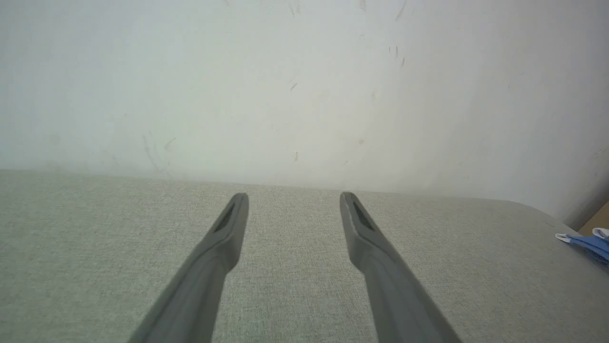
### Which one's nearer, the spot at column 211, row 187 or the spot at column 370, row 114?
the spot at column 211, row 187

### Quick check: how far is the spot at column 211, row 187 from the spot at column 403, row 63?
around 376 mm

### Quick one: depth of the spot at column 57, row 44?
around 308 mm

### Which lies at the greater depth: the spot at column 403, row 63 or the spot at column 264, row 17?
the spot at column 403, row 63

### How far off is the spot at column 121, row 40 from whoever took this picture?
around 322 mm

